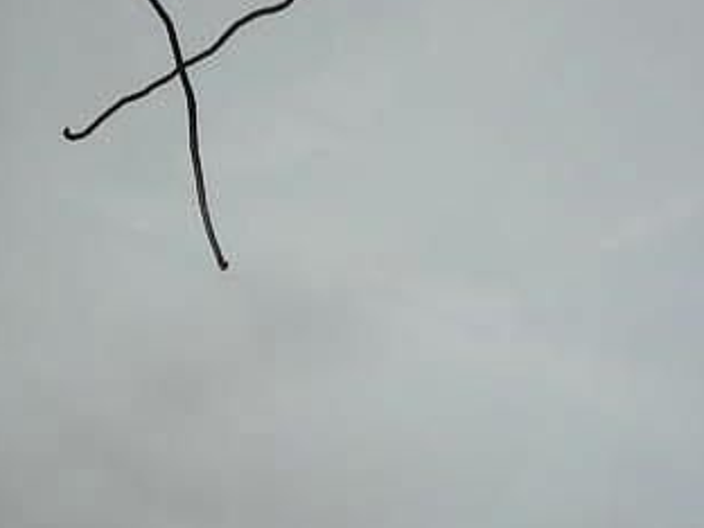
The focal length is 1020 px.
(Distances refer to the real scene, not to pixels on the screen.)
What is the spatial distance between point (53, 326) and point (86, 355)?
19mm

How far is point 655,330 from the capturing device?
0.314 meters

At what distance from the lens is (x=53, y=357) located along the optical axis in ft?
1.364

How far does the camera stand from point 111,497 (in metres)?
0.416

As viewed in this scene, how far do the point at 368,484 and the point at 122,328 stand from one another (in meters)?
0.116

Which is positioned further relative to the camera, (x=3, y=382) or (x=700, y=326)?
(x=3, y=382)

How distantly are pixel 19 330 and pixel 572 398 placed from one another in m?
0.229

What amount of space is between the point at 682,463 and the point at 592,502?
0.031 metres

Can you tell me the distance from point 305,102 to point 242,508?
0.511 feet

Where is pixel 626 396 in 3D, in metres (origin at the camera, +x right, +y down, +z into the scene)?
(0.084, 0.041, 0.321)

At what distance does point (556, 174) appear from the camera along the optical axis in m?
0.319

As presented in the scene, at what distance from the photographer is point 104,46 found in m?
0.380

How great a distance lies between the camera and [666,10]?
0.302m

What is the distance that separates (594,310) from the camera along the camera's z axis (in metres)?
0.320

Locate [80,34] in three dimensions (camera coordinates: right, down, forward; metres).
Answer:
(-0.101, -0.084, 0.384)

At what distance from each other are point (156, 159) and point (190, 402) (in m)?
0.093

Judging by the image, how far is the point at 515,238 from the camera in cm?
32.7

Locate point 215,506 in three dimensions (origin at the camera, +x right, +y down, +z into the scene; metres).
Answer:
(-0.054, 0.095, 0.394)

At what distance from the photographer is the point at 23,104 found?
400 mm
